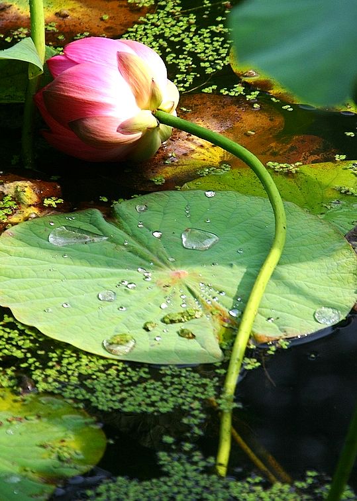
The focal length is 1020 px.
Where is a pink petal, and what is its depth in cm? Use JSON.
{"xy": [89, 94], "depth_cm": 77.1}
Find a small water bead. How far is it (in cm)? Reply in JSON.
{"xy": [73, 236], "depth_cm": 77.1}
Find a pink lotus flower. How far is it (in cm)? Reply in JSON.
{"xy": [106, 101], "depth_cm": 77.1}
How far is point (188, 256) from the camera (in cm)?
74.6
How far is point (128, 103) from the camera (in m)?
0.781
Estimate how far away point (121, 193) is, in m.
0.842
